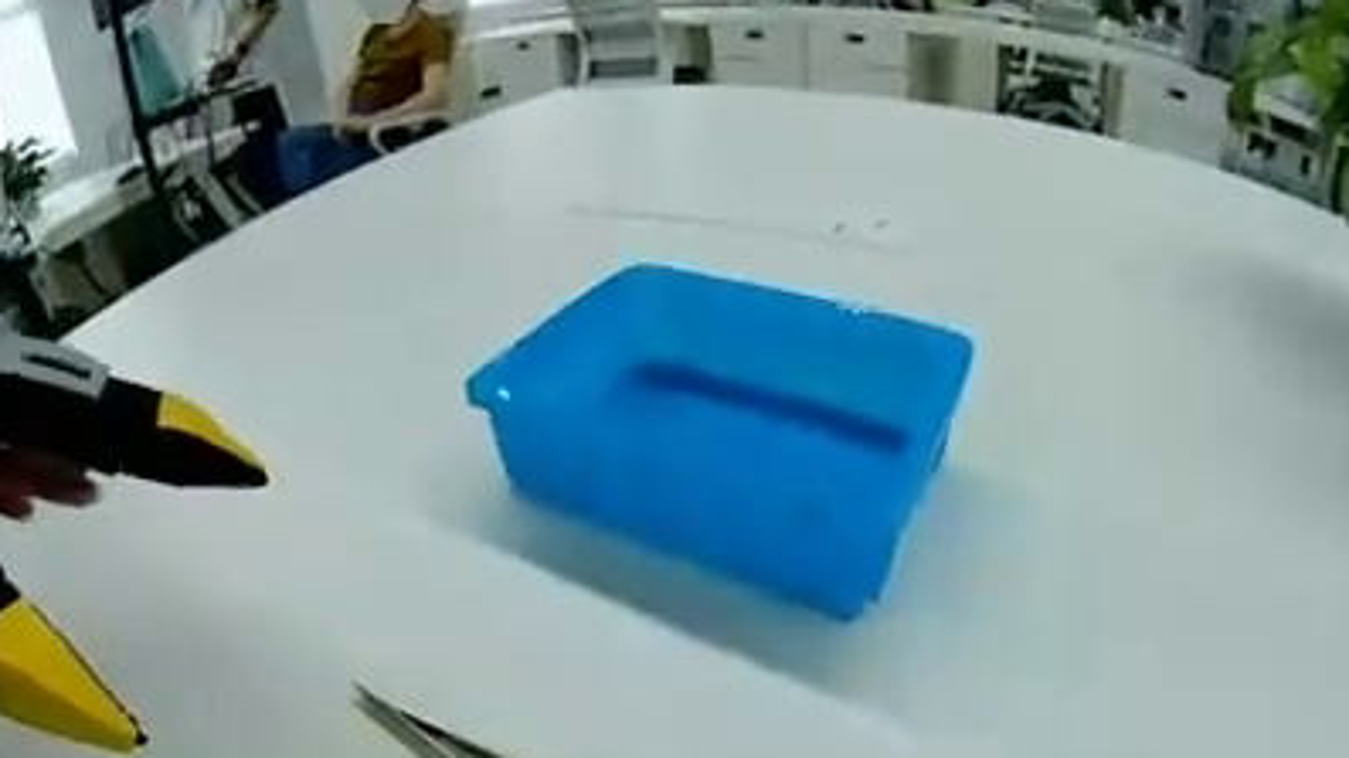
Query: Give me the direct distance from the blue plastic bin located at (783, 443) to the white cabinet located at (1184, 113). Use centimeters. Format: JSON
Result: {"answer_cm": 234.2}
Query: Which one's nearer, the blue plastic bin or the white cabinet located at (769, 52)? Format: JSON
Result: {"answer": "blue plastic bin"}
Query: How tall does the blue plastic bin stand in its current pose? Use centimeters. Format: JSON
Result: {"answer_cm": 5.3}
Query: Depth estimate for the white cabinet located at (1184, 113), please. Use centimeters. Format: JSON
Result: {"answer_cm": 153.6}
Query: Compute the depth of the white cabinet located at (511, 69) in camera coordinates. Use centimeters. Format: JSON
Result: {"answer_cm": 279.2}
